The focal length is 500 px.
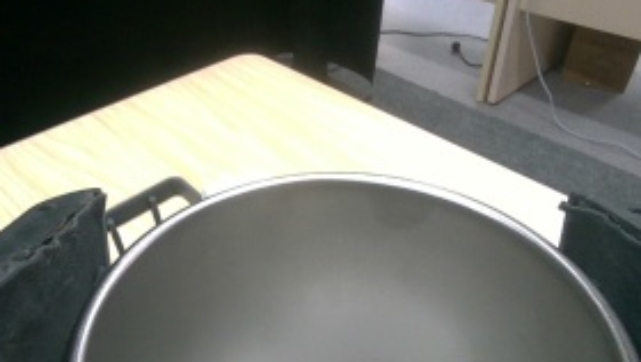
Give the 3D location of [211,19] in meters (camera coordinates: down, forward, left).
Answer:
(-0.365, 1.104, 0.247)

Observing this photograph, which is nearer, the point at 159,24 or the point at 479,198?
the point at 479,198

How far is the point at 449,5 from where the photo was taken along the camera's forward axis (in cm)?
246.1

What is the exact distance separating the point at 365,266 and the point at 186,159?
32.4 centimetres

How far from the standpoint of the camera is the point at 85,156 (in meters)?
0.409

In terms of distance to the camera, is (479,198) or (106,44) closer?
(479,198)

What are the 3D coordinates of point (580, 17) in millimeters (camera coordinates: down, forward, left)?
(-452, 1416, -713)

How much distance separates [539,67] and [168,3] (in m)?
1.300

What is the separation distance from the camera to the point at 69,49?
89.0 cm

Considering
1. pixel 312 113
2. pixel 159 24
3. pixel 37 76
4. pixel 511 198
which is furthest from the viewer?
pixel 159 24

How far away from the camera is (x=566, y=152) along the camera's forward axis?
1.532 meters

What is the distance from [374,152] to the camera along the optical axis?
0.412 m

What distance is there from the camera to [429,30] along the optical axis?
2.239 metres

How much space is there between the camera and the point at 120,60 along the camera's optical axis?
3.192ft

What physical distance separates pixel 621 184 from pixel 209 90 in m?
1.312

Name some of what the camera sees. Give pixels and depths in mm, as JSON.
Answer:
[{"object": "cup", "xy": [360, 321], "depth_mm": 110}]

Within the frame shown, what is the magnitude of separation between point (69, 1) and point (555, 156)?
4.389 feet

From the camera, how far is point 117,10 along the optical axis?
0.926 meters
